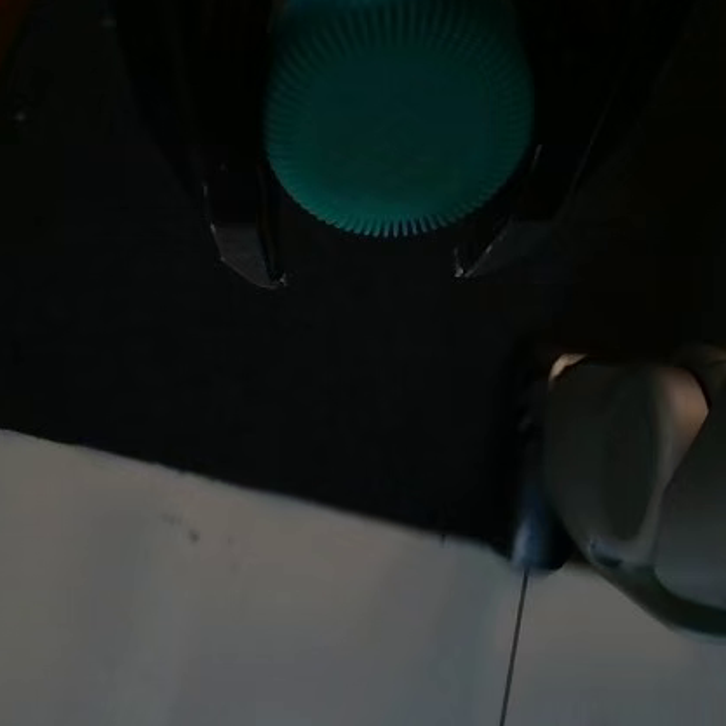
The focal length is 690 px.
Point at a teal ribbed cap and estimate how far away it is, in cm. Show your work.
Pixel: (401, 86)
Edge pixels: (267, 85), (531, 85)
Size in pixels = 531 - 267 = 264 px
Actual size ≈ 2.8 cm
Depth = focal length * actual size / size in pixels = 690 * 2.8 / 264 = 7.3 cm
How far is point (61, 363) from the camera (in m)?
0.60
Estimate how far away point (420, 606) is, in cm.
57.2
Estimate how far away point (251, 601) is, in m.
0.57
